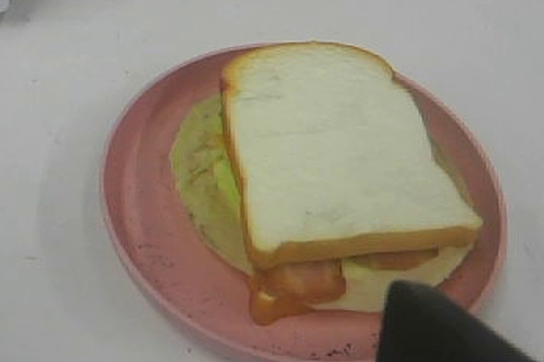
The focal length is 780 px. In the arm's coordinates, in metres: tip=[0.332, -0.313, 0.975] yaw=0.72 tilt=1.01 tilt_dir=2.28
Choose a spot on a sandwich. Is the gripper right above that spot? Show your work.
Sandwich: pixel (339, 159)
Going straight down, the gripper lands: below the picture
Error right in the picture: about 0.097 m
Error up in the picture: about 0.180 m
Picture right, in the arm's axes = (cos(yaw), sin(yaw)) = (cos(0.72), sin(0.72)) = (0.752, 0.659)
Picture up, in the arm's axes = (-sin(yaw), cos(yaw)) = (-0.659, 0.752)
Move = error right * picture right + error up * picture up = 0.097 * (0.752, 0.659) + 0.180 * (-0.659, 0.752) = (-0.046, 0.199) m
New position = tip + move = (0.332, -0.313) + (-0.046, 0.199) = (0.286, -0.114) m
Length of the move = sqrt((-0.046)^2 + 0.199^2) = 0.204 m
Lined up (within 0.02 m)? 0.204 >= 0.02, so no
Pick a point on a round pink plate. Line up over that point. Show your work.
Round pink plate: pixel (145, 207)
Going straight down, the gripper lands: below the picture
Error right in the picture: about 0.000 m
Error up in the picture: about 0.179 m
Picture right, in the arm's axes = (cos(yaw), sin(yaw)) = (cos(0.72), sin(0.72)) = (0.752, 0.659)
Picture up, in the arm's axes = (-sin(yaw), cos(yaw)) = (-0.659, 0.752)
Move = error right * picture right + error up * picture up = 0.000 * (0.752, 0.659) + 0.179 * (-0.659, 0.752) = (-0.118, 0.135) m
New position = tip + move = (0.332, -0.313) + (-0.118, 0.135) = (0.214, -0.178) m
Length of the move = sqrt((-0.118)^2 + 0.135^2) = 0.179 m
Lined up to begin with (within 0.02 m)? 0.179 >= 0.02, so no
